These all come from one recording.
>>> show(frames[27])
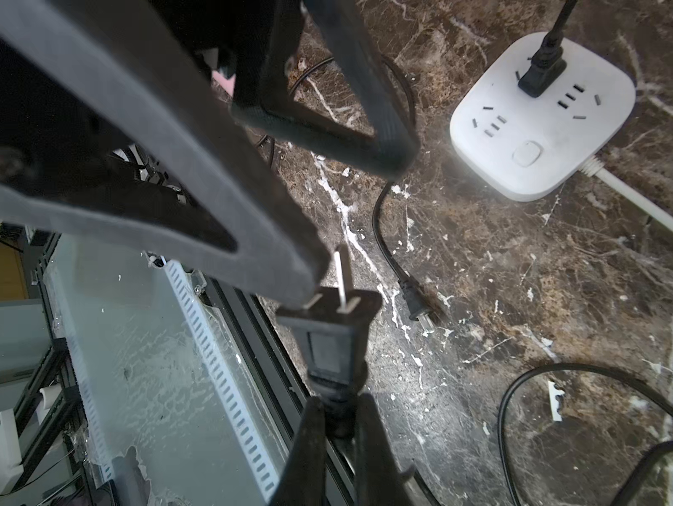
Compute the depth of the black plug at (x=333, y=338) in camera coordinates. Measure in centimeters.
around 7.2 cm
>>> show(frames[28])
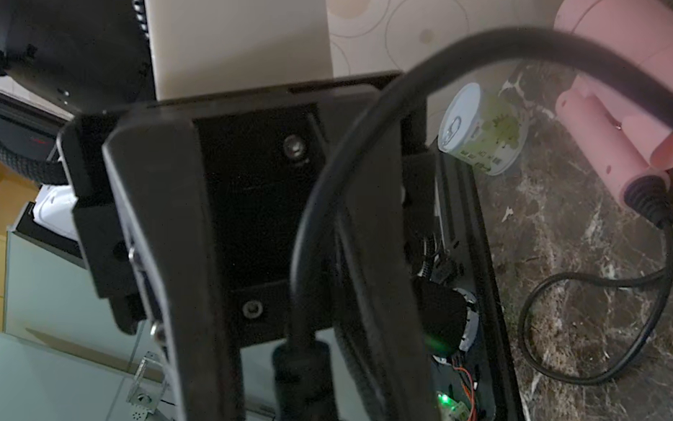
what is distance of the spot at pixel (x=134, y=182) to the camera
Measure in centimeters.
around 9.9 cm
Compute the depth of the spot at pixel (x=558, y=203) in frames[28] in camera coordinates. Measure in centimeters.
around 41.9 cm
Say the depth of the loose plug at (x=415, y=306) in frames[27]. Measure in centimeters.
around 25.3 cm
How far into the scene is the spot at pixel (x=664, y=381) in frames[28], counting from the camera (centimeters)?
around 28.1 cm
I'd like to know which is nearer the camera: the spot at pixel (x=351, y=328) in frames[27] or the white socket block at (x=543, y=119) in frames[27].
the spot at pixel (x=351, y=328) in frames[27]
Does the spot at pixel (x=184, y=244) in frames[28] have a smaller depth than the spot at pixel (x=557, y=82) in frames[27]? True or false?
true
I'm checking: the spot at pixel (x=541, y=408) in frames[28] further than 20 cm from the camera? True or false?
true
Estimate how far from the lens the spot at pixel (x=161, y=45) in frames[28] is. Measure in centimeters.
around 12.4 cm
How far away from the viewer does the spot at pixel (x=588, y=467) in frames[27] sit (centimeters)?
around 20.8 cm
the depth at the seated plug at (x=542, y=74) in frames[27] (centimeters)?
around 19.7 cm
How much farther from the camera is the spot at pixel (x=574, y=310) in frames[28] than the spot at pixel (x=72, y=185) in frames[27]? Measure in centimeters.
29.9 cm
